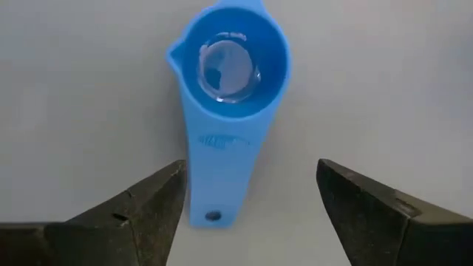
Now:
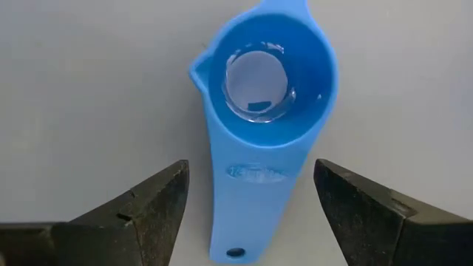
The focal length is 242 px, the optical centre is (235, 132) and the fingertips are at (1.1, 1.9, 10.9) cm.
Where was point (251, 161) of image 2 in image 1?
[220, 131]
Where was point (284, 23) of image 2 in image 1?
[242, 14]
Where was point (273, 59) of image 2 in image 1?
[239, 48]
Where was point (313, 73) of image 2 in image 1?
[271, 56]
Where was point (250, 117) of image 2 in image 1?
[223, 95]
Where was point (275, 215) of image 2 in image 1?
[244, 176]
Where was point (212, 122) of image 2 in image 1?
[185, 98]
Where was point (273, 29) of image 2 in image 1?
[235, 21]
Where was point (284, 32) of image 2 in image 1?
[244, 22]
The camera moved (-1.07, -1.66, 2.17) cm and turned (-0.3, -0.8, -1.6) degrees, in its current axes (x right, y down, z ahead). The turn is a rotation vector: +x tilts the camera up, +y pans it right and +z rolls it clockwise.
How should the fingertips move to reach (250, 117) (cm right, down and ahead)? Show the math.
Match in image 1: (223, 95)
Lens distortion: small
With the camera's turn undone = (223, 95) rotated by (0.3, 0.8, 1.6) degrees = (227, 93)
Disparity in y = 93 − 117 = -24 px
Pixels from centre = 93 − 132 = -39 px
Depth = (focal length × move down − pixels from centre × move ahead) / disparity = (242 × (-1.66) − (-39) × 2.17) / (-24) = (-401.72 − (-84.63)) / (-24) = -317.09 / (-24) = 13.2 cm
Right of the camera = (x − centre x) × depth / focal length = (250 − 235) × 13.2 / 242 = 0.8 cm
Down from the camera = (y − centre y) × depth / focal length = (117 − 132) × 13.2 / 242 = -0.8 cm
Offset = (right, down, depth) − fingertips = (0.8, -0.8, 13.2) − (1.1, 1.9, 10.9) = (-0.3, -2.7, 2.3) cm
Between the fingers? no
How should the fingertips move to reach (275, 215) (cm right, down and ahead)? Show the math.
Match in image 1: (244, 176)
Lens distortion: small
With the camera's turn undone = (244, 176) rotated by (0.3, 0.8, 1.6) degrees = (246, 175)
Disparity in y = 175 − 215 = -40 px
Pixels from centre = 175 − 132 = 43 px
Depth = (focal length × move down − pixels from centre × move ahead) / disparity = (242 × (-1.66) − 43 × 2.17) / (-40) = (-401.72 − 93.31) / (-40) = -495.03 / (-40) = 12.4 cm
Right of the camera = (x − centre x) × depth / focal length = (275 − 235) × 12.4 / 242 = 2.0 cm
Down from the camera = (y − centre y) × depth / focal length = (215 − 132) × 12.4 / 242 = 4.3 cm
Offset = (right, down, depth) − fingertips = (2.0, 4.3, 12.4) − (1.1, 1.9, 10.9) = (0.9, 2.4, 1.5) cm
Between the fingers? no
